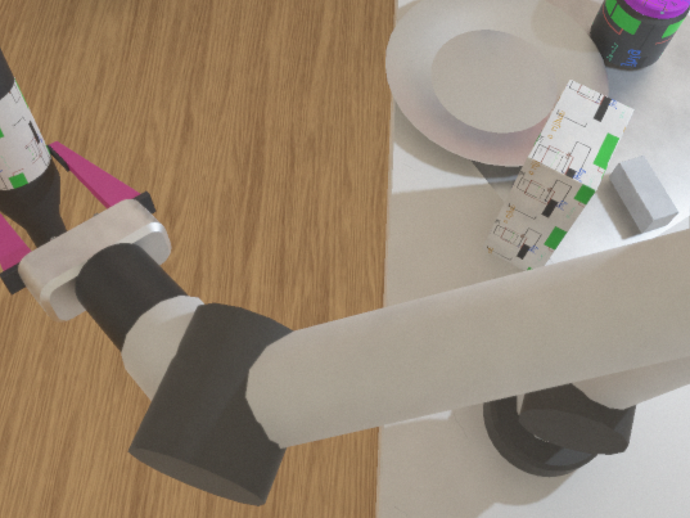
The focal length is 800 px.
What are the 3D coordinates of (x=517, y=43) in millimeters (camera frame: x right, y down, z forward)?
(202, -254, 931)

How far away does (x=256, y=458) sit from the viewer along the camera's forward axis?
44.2 centimetres

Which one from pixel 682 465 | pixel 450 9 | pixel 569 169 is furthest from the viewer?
pixel 450 9

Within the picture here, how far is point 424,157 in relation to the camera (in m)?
0.86

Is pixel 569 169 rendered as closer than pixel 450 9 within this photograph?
Yes

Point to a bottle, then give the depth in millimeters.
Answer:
[1, 134], 606 millimeters

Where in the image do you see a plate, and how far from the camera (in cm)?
[487, 70], 91.1 cm

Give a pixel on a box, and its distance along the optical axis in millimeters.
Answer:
[558,176], 659 millimeters

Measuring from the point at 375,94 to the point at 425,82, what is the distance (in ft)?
2.92

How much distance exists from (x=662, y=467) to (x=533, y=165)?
308 mm

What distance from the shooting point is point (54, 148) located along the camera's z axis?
0.66 metres

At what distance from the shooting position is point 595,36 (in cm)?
92.7

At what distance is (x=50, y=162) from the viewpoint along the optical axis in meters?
0.66

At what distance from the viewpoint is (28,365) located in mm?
1449

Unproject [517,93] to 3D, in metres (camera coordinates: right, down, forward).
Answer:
(0.195, -0.188, 0.899)

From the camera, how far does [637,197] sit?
0.82m

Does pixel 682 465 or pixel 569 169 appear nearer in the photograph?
pixel 569 169

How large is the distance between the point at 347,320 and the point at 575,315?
127 millimetres

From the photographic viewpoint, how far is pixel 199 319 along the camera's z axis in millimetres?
475

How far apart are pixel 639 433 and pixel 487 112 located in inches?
14.76
